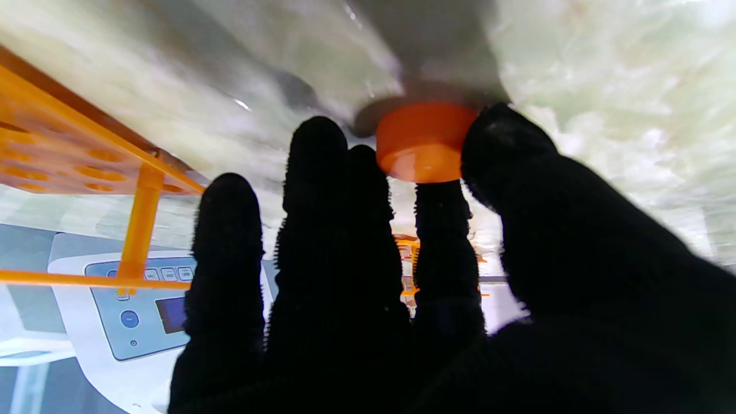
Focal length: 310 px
Camera-wise, the small round orange screw cap at (422, 141) or pixel (395, 234), which is closer? -> The small round orange screw cap at (422, 141)
So how far away from us is pixel (128, 134) in this picture? [cm] -> 11.4 cm
please estimate depth for pixel (311, 26)
[cm] -> 6.6 cm
What depth would a depth sensor at the camera report for pixel (685, 91)? [cm] -> 8.1 cm
At what distance from the camera does pixel (151, 76) appear? [cm] -> 8.2 cm
